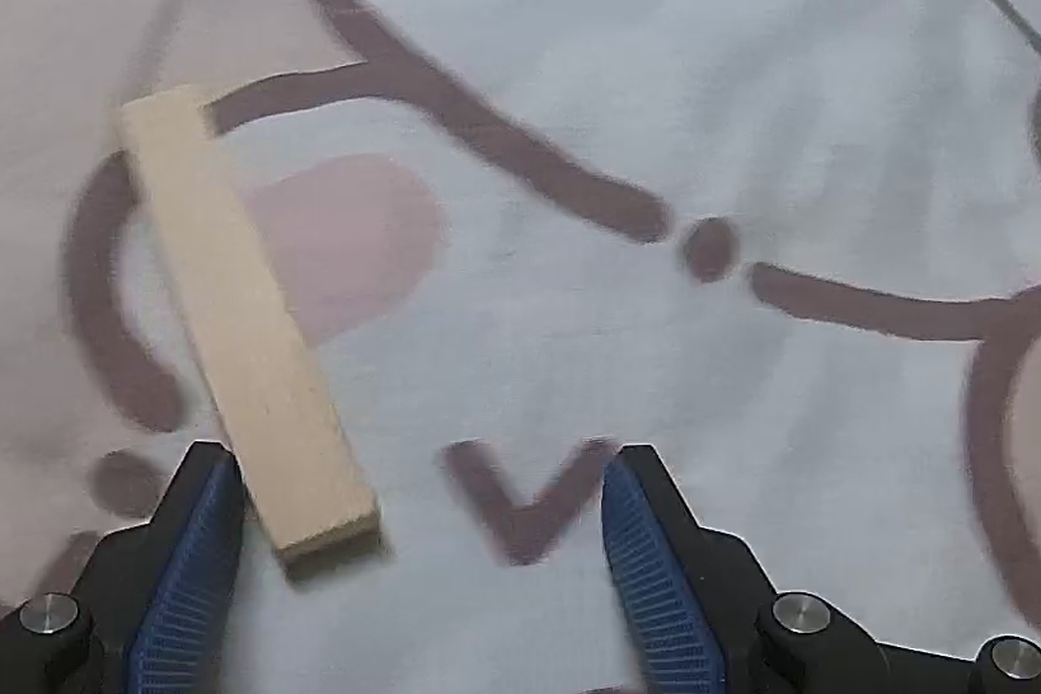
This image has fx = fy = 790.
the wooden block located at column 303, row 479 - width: 0.7 in.
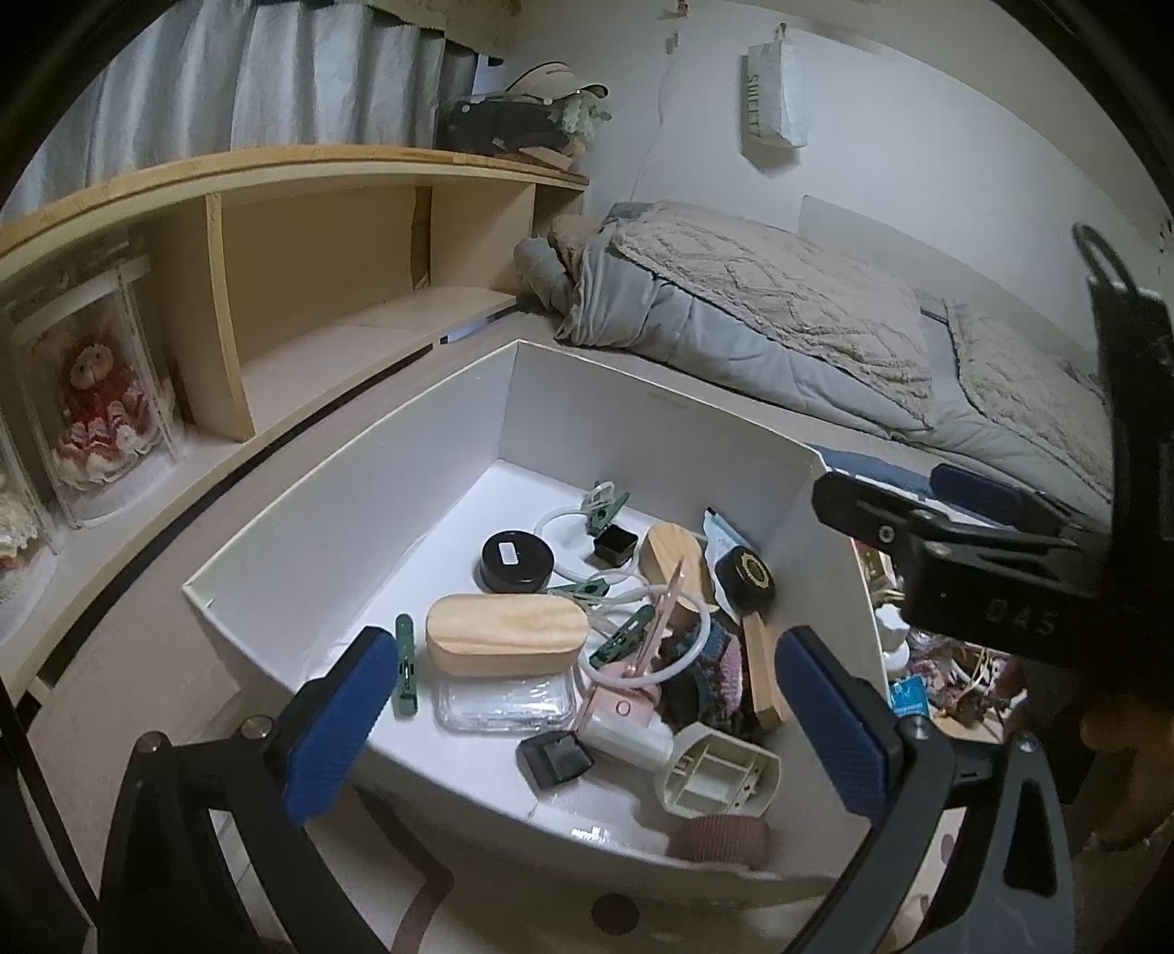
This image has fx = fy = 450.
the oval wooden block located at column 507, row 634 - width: 1.7 in.
